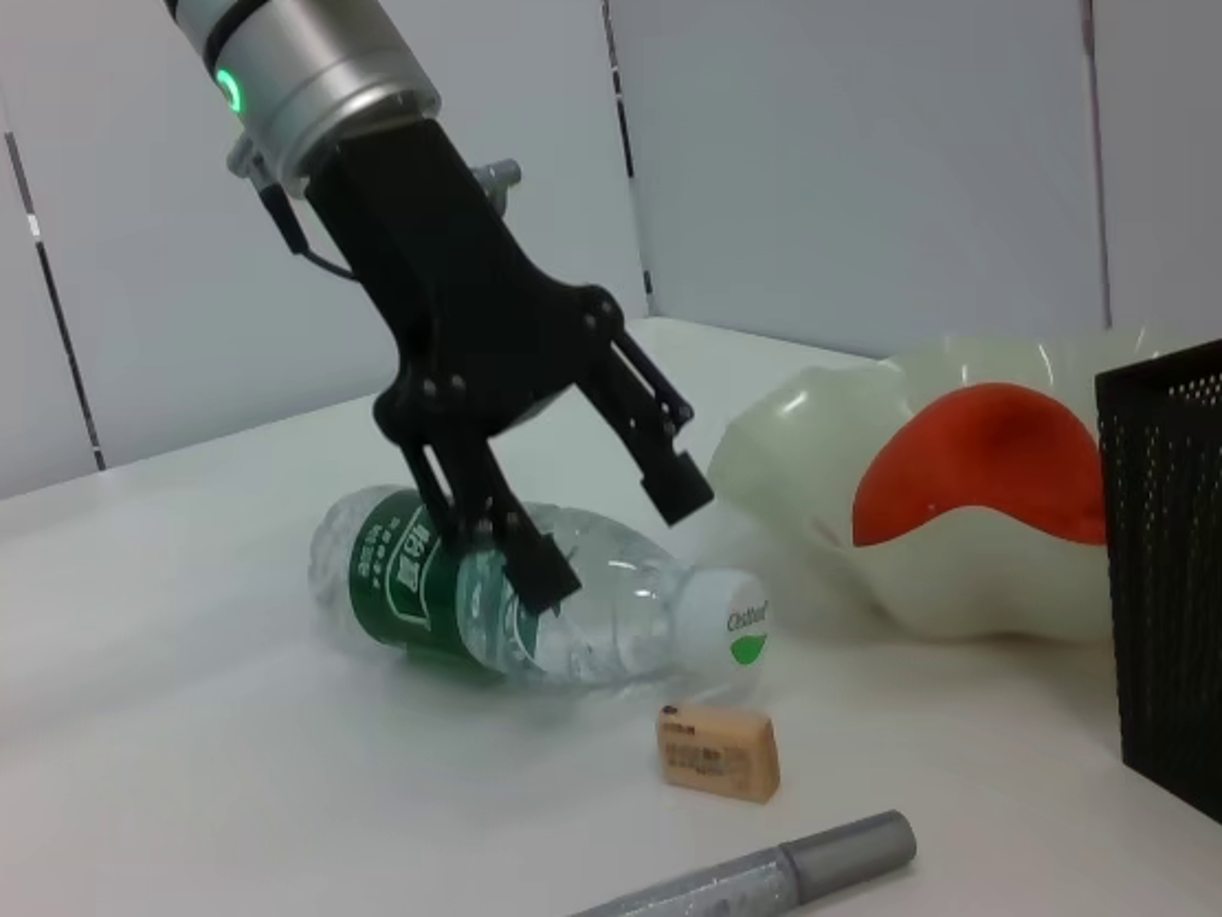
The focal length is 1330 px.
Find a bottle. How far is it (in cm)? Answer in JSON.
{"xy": [647, 619], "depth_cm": 41.9}
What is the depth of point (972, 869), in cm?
33.0
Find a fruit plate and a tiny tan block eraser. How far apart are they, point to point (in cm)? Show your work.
Fruit plate: pixel (974, 575), depth ≈ 40.3 cm
Tiny tan block eraser: pixel (717, 750), depth ≈ 37.1 cm
Offset in the image plane ≈ 9.3 cm
Depth offset = 40.3 - 37.1 = 3.2 cm
Distance = sqrt(offset in the image plane^2 + depth offset^2) = sqrt(9.3^2 + 3.2^2) = 9.8 cm
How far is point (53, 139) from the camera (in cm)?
80.9
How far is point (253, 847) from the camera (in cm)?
39.6
